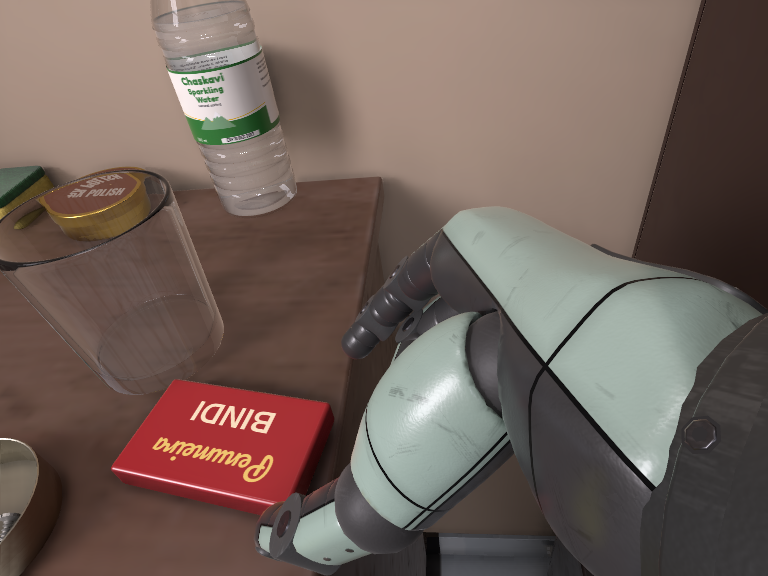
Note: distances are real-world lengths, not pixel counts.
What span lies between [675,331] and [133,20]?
1.370 feet

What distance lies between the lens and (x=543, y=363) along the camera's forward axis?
2.79 inches

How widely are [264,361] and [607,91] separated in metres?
0.315

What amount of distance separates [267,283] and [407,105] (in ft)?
0.596

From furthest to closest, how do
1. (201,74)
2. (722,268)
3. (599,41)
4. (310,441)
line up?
1. (599,41)
2. (201,74)
3. (722,268)
4. (310,441)

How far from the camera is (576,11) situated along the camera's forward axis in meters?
0.328

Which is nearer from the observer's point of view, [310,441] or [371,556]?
[310,441]

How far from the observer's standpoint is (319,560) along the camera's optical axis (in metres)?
0.122

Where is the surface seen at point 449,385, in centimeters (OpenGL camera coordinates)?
(1.2, -1.8, -8.8)

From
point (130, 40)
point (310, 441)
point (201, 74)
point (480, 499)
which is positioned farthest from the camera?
point (480, 499)

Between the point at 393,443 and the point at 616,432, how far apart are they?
0.153ft

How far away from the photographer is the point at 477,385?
8.8cm

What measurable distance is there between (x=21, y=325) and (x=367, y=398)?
0.236m

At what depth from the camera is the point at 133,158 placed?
42.7cm

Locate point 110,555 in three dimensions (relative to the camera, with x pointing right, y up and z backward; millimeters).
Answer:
(-109, -107, -191)

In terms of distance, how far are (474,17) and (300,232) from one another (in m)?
0.194

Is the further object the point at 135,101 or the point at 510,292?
the point at 135,101

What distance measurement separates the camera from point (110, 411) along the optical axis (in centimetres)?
24.7

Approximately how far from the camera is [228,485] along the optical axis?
0.633ft

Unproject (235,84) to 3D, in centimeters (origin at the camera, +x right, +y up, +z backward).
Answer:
(-9.7, 13.3, -31.4)

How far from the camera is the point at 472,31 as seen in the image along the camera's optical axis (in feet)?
1.118

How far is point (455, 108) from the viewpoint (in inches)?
14.85

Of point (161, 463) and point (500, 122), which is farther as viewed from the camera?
point (500, 122)
